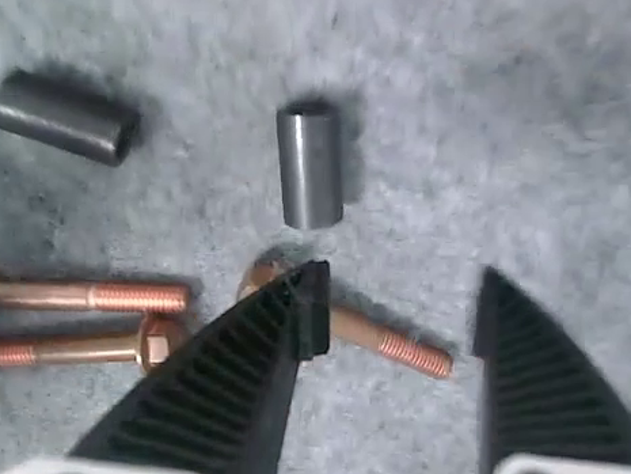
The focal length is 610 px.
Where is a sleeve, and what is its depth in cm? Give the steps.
Pixel: (310, 165)
Opposite edges: (308, 98), (312, 228)
Size in the image = √((312 − 308)² + (228 − 98)²) = 130 px
Actual size ≈ 3.9 cm
Distance = focal length × actual size ÷ size in the image = 610 × 3.9 ÷ 130 = 18.3 cm
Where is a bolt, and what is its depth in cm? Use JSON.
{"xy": [388, 347], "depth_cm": 19.9}
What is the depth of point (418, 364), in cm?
20.2
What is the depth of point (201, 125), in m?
0.183
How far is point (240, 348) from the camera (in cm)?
10.2
